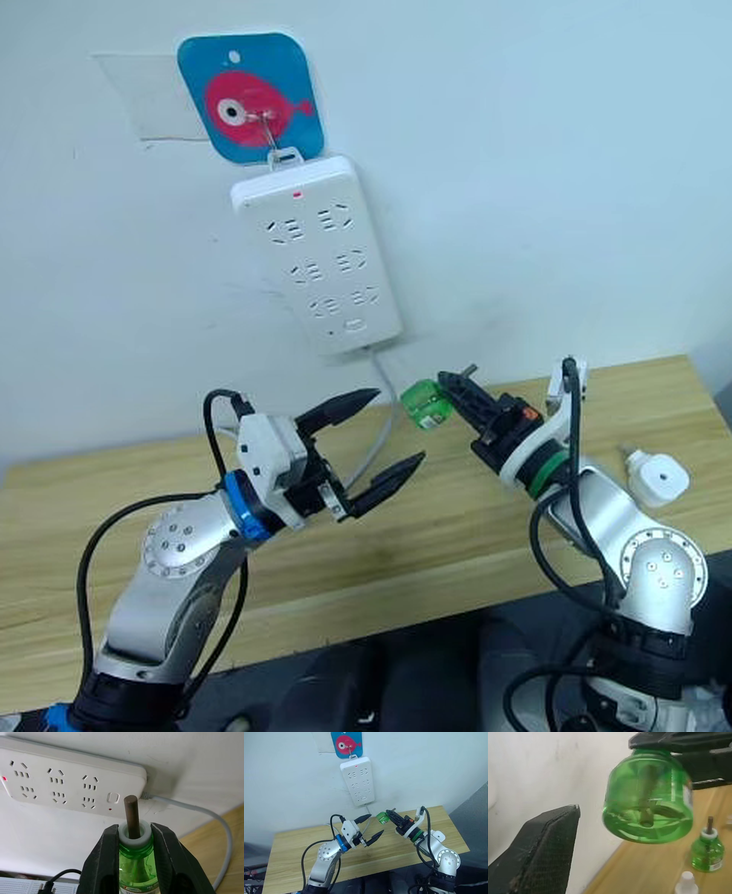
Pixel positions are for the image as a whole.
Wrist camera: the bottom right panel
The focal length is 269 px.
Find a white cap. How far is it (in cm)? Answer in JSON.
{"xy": [685, 890], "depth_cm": 28.5}
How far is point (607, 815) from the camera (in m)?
0.127
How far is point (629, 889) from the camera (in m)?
0.308
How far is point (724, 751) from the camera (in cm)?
14.2
